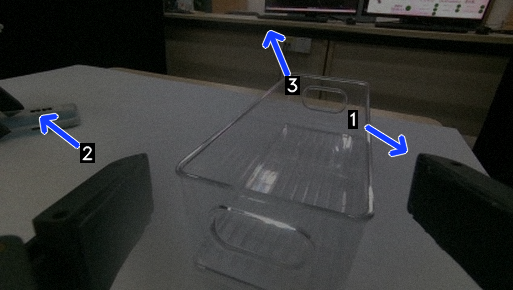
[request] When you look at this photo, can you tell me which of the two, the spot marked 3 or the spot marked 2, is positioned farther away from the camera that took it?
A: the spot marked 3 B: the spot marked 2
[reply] A
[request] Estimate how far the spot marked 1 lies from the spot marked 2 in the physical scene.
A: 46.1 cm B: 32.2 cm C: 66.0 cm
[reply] A
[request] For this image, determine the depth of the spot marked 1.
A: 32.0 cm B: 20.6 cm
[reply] A
